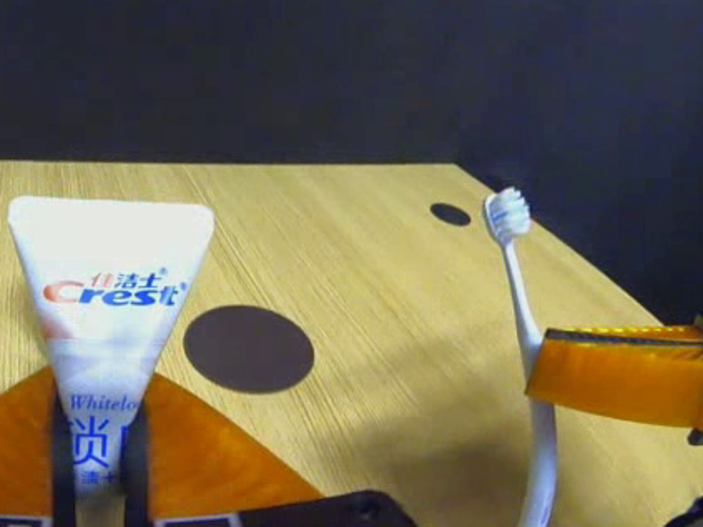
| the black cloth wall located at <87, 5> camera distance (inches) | 15.4 |
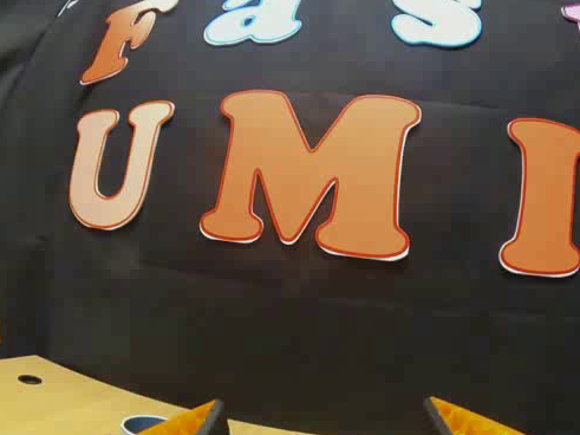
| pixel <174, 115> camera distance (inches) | 27.9 |
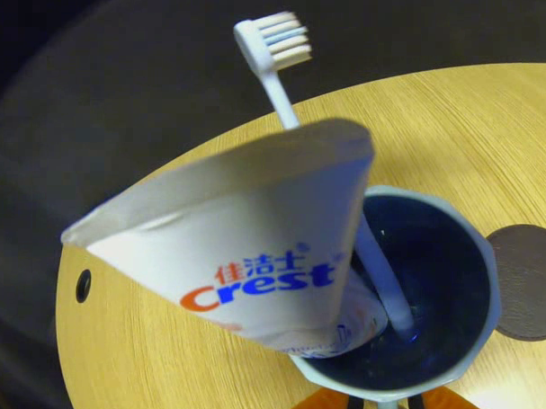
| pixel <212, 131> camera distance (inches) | 15.1 |
